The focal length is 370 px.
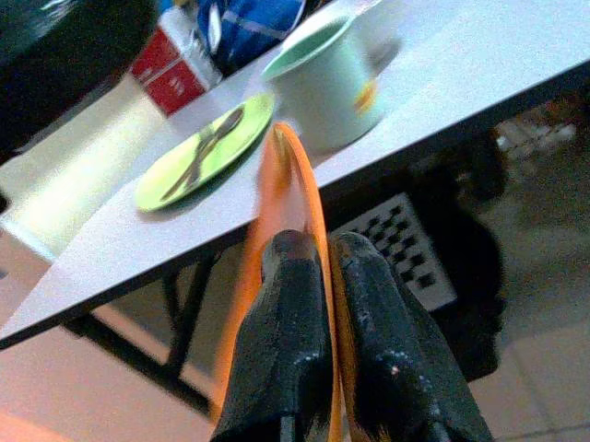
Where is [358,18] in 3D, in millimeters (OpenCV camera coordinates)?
(57, -179, 336)

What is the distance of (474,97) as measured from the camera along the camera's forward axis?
231mm

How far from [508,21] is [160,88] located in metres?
0.871

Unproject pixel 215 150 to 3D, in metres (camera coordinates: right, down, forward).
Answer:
(-0.101, -0.085, 0.473)

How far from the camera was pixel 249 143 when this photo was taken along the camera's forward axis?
41.6cm

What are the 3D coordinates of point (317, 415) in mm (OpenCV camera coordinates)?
(4, 33, 61)

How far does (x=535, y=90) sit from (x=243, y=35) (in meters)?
0.849

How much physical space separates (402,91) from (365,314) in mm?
264

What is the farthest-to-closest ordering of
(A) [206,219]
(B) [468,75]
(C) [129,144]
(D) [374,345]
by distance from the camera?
(C) [129,144]
(A) [206,219]
(B) [468,75]
(D) [374,345]

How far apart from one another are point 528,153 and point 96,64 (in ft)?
4.157

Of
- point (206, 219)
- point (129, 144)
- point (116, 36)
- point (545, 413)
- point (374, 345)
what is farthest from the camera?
point (129, 144)

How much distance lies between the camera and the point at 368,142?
26.7 centimetres

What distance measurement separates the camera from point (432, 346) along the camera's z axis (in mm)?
62

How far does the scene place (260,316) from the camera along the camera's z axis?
67mm

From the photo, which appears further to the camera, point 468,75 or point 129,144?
point 129,144

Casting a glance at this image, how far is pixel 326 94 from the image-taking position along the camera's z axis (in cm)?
26.9

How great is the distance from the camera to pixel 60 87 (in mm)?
86

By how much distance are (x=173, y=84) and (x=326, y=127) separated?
2.602 feet

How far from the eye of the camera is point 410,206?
89.7cm

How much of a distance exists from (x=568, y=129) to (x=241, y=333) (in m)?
1.302

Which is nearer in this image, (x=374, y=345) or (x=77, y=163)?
(x=374, y=345)

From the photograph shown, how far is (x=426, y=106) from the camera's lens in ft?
0.841
